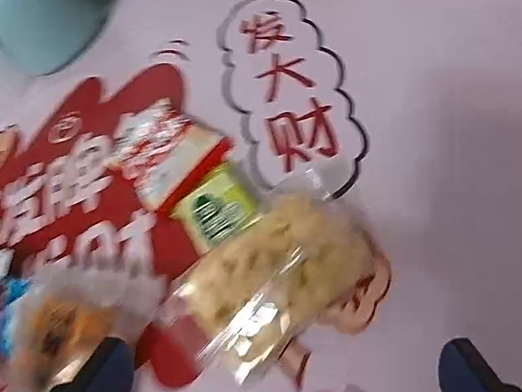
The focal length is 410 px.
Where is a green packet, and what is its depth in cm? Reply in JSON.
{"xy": [219, 205], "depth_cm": 23.4}
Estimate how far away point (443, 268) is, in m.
0.204
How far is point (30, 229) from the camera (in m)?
0.301
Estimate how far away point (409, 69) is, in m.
0.256
